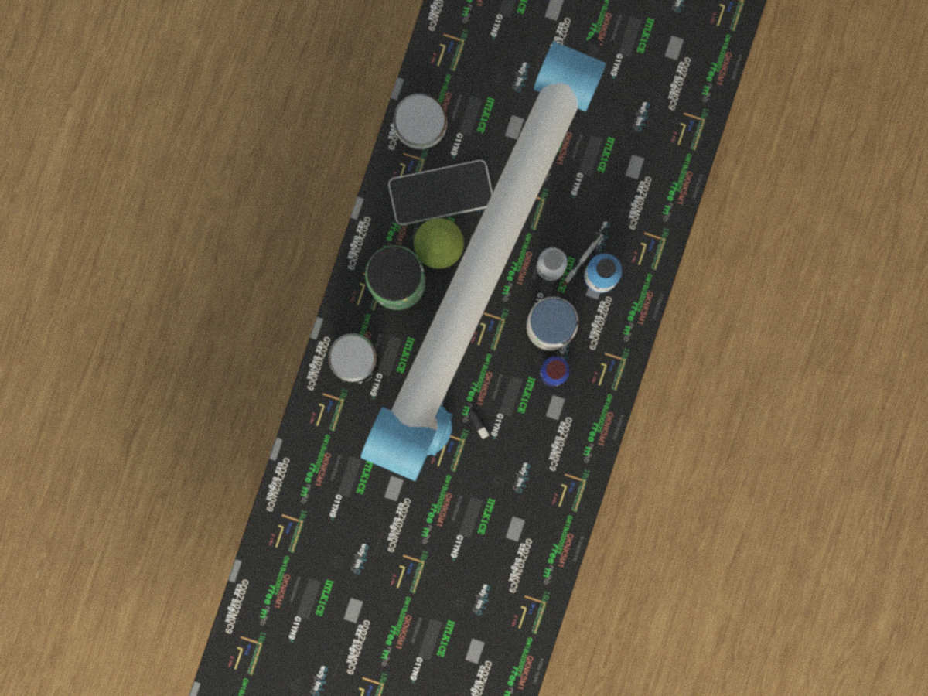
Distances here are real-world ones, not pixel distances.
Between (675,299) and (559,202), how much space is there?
989mm

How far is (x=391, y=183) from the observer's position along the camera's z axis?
3419 mm

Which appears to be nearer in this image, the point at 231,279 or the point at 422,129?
the point at 422,129

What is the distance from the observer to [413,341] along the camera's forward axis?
11.198 feet

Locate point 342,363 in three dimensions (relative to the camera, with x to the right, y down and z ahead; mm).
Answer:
(-186, 23, 3302)

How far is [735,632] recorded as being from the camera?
4.33 metres

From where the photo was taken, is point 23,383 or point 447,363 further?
point 23,383

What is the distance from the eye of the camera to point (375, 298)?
338.6cm

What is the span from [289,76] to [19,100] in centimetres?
55.5

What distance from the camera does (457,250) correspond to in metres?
3.36

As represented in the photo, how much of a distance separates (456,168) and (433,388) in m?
0.83

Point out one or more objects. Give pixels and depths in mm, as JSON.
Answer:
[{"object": "plug", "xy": [478, 424], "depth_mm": 3393}, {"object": "bottle", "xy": [554, 371], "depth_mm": 3311}]

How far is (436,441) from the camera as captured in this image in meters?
3.22

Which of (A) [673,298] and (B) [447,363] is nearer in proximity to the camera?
(B) [447,363]

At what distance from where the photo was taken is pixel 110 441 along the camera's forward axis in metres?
4.35

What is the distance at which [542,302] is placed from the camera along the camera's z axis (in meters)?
3.29

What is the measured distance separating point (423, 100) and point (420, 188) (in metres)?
0.14

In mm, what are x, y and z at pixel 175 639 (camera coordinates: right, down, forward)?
(-582, 590, 4330)
